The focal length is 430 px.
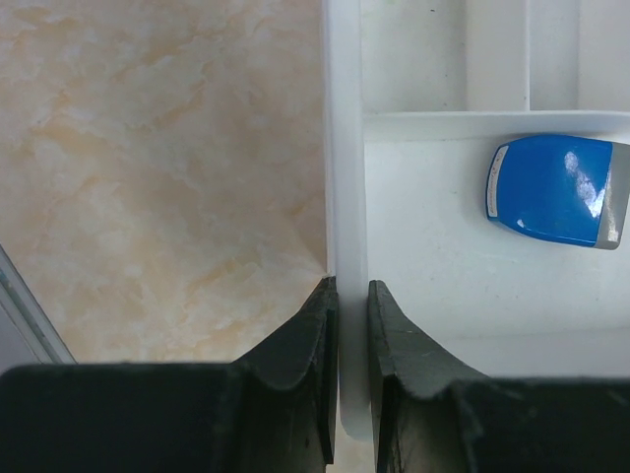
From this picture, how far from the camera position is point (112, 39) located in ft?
1.245

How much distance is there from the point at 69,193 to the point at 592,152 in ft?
1.313

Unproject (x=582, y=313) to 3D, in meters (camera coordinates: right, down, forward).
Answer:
(0.122, 0.035, 0.183)

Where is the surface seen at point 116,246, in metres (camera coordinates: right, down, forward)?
(-0.176, 0.009, 0.395)

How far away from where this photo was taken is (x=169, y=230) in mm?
393

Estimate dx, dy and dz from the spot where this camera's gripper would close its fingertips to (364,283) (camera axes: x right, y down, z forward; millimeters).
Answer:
(2, -5, -18)

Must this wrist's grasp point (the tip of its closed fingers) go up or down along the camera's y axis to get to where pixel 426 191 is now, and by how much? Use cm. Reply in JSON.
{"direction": "up", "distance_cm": 3.8}

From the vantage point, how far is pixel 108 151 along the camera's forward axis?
388 mm

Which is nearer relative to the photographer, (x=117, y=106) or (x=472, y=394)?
(x=472, y=394)

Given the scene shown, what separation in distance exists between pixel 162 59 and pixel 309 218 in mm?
187

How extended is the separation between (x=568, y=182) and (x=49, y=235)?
410 millimetres

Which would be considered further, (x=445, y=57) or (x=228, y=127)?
(x=228, y=127)

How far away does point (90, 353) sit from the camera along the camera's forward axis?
0.405 metres

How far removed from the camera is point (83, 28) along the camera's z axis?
37.9 centimetres

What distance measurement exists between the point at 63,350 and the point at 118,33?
0.293m

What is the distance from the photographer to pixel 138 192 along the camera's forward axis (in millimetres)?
390

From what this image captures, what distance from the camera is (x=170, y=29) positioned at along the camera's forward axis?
14.85 inches

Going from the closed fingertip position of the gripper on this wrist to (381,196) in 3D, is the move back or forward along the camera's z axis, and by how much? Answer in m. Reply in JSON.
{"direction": "forward", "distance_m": 0.031}

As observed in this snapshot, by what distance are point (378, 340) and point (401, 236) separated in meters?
0.092

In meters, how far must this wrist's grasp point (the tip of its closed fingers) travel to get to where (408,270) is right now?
0.044

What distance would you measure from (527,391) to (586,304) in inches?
7.33

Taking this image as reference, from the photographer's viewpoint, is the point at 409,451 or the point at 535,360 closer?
the point at 409,451

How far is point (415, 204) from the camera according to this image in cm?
17.9

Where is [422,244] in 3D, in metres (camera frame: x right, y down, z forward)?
(0.047, 0.004, 0.181)

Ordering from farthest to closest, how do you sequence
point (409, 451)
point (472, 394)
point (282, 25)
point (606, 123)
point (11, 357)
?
point (11, 357) > point (282, 25) > point (606, 123) > point (409, 451) > point (472, 394)

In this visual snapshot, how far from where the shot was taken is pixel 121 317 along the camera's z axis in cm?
40.1

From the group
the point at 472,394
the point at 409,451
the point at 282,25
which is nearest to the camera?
the point at 472,394
